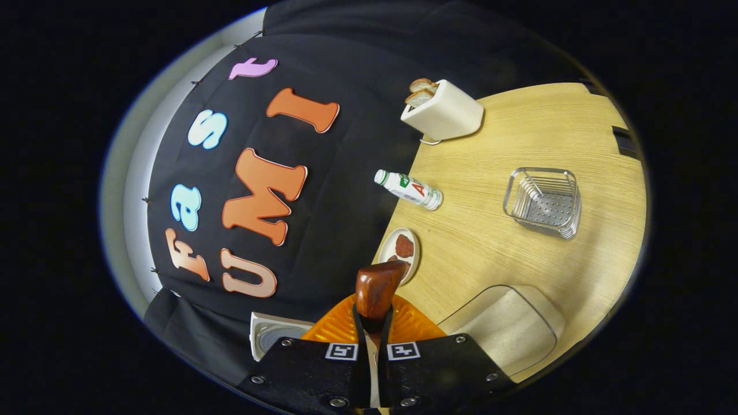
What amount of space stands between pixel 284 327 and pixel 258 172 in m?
0.620

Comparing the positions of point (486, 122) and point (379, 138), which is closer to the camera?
point (486, 122)

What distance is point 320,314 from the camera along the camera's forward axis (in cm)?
87.7

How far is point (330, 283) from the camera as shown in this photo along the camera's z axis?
82.6cm

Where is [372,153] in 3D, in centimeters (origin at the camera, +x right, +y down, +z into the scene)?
(0.7, -26.9, 72.0)

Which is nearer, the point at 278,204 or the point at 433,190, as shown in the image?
the point at 433,190

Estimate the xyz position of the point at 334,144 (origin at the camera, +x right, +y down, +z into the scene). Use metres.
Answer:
(-0.141, -0.295, 0.672)

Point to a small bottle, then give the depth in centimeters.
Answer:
(409, 189), 43.4 centimeters

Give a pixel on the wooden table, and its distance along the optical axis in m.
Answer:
(496, 253), 0.274 m

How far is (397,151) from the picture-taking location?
74.5 centimetres

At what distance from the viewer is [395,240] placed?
641mm

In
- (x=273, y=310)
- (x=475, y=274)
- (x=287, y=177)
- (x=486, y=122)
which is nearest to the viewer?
(x=475, y=274)

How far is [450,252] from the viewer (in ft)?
1.286

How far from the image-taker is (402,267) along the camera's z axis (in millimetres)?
107

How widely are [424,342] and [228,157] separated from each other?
851mm

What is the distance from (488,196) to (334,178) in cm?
55.3

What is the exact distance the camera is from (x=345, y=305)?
4.39 inches

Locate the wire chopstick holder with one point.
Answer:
(543, 202)

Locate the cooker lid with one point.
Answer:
(271,340)

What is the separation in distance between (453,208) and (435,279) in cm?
20.4

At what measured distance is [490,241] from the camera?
29.4 cm

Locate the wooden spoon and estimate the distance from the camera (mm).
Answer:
[377,288], 97 mm
